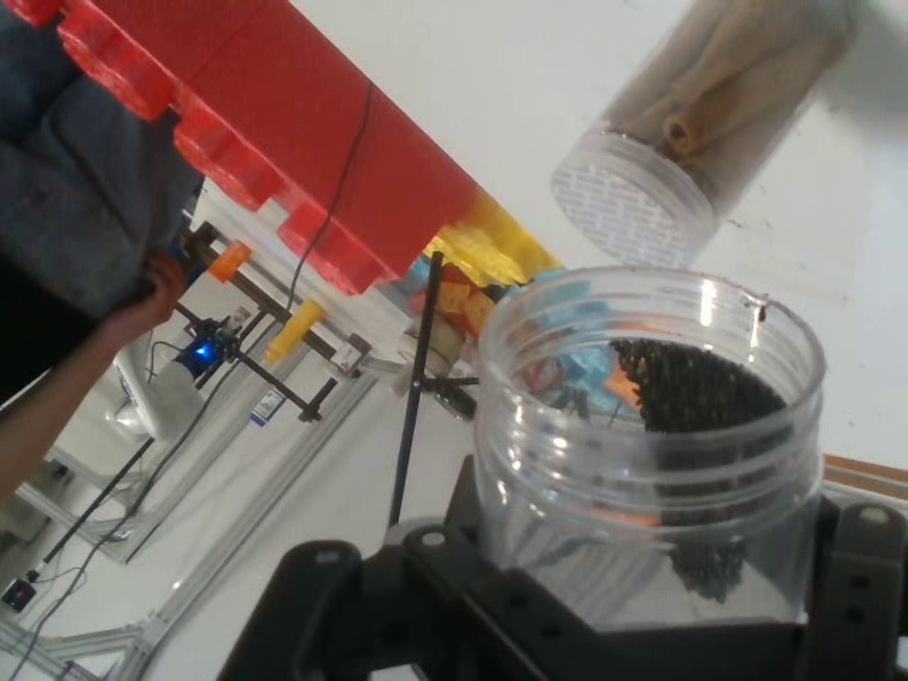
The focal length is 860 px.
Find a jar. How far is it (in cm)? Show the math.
Location: (647, 183)
Edge pixels: (648, 61), (767, 156)
Size in pixels = √((767 − 648)² + (156 − 61)²) = 152 px
Real size ≈ 5.7 cm
Distance from the camera = focal length × real size ÷ size in pixels = 860 × 5.7 ÷ 152 = 32.2 cm
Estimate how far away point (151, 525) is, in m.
3.388
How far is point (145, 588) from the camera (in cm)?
307.7
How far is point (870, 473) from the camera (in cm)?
84.5
